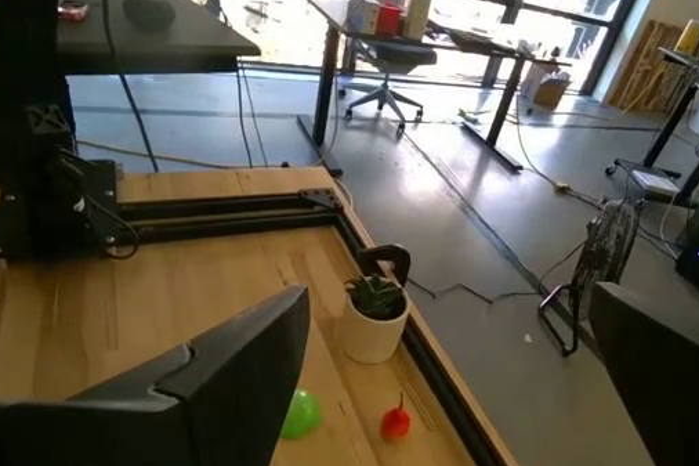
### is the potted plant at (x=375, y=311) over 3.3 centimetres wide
yes

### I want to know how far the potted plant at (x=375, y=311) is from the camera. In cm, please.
Its depth is about 51.0 centimetres.

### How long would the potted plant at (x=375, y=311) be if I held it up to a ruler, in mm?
About 102 millimetres.

